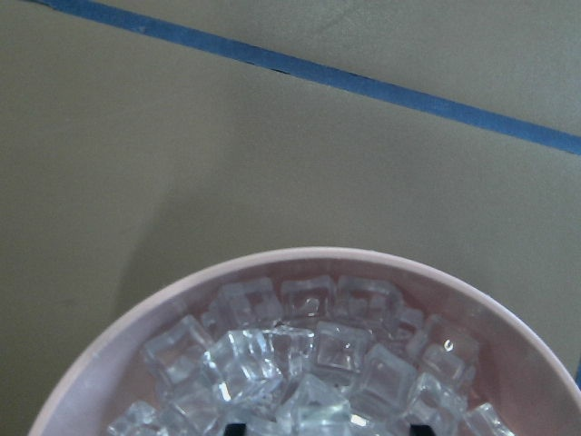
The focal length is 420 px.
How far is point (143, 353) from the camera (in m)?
0.18
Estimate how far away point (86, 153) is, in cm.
22.7
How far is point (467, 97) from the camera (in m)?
0.24
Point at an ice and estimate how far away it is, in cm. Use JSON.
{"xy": [172, 354], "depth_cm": 17.9}
